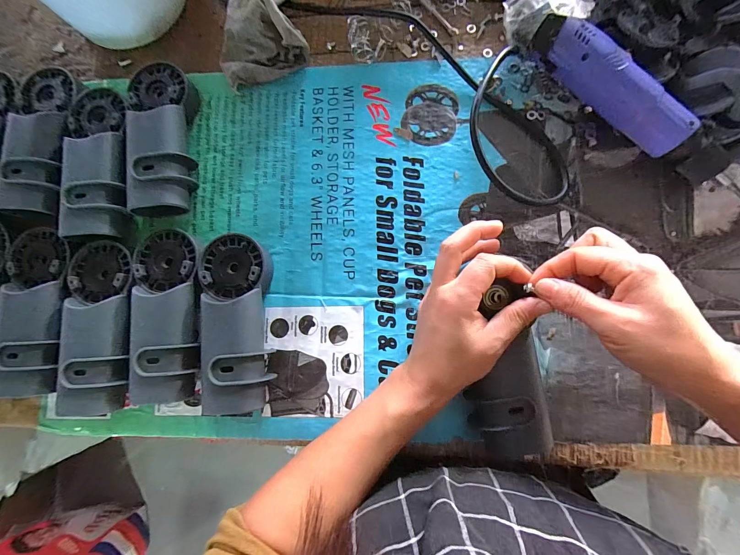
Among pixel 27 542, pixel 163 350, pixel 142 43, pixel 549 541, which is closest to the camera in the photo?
pixel 549 541

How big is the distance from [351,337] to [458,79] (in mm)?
288

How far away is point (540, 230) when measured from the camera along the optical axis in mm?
315

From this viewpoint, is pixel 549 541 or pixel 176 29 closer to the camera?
pixel 549 541

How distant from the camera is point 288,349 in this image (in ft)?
1.037

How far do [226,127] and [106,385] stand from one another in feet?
0.917

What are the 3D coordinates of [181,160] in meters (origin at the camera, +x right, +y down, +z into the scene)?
(-0.192, -0.119, 0.327)

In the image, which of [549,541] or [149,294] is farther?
[149,294]

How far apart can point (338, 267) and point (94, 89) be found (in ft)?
1.065

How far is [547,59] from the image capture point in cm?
29.7

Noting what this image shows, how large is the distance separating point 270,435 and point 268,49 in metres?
0.390

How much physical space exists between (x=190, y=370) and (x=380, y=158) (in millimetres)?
272

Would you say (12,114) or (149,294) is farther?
(12,114)

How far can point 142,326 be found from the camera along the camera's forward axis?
0.295m

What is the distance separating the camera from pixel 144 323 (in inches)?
11.63

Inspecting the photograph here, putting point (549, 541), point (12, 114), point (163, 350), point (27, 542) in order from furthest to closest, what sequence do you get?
point (27, 542), point (12, 114), point (163, 350), point (549, 541)

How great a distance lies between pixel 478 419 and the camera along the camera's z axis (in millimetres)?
284

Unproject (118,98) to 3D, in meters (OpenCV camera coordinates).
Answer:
(-0.266, -0.189, 0.340)

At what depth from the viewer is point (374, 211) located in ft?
1.067

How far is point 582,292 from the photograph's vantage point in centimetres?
22.1

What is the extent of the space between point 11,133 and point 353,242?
36.5 cm

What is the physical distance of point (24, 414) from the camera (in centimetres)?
33.5

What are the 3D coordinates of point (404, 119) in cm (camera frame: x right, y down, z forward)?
(3.6, -16.5, 33.5)
